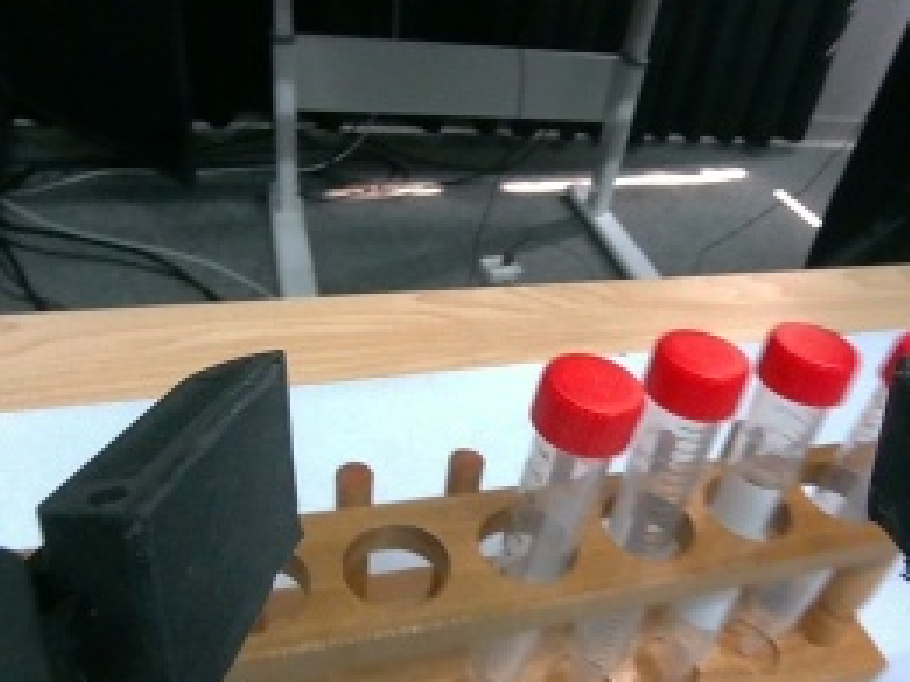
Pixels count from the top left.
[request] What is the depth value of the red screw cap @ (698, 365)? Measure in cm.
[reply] 15.6 cm.
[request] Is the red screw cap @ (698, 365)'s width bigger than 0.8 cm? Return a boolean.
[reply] True
